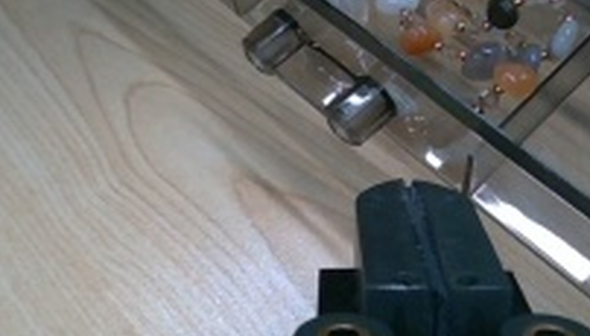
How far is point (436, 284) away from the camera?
0.247 feet

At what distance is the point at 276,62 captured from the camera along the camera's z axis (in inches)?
5.22

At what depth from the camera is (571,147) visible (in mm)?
158

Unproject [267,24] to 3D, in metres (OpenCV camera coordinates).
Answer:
(-0.005, -0.029, 0.133)

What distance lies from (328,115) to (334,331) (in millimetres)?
60

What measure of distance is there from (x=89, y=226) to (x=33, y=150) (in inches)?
1.13

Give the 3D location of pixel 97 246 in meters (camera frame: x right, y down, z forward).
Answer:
(-0.045, 0.018, 0.151)

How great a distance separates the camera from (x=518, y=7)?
0.134 meters

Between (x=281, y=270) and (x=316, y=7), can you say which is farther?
(x=281, y=270)

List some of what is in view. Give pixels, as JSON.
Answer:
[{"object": "small clear cylindrical handle", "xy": [319, 86]}]

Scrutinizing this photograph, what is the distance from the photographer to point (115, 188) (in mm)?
159

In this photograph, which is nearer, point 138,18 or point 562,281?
point 562,281

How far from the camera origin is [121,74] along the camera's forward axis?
180 mm

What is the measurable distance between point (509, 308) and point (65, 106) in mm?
137

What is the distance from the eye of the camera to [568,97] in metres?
0.166

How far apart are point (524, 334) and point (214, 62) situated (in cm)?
13.2

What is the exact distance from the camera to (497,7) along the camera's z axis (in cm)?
13.2

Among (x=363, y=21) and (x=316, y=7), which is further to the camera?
(x=363, y=21)
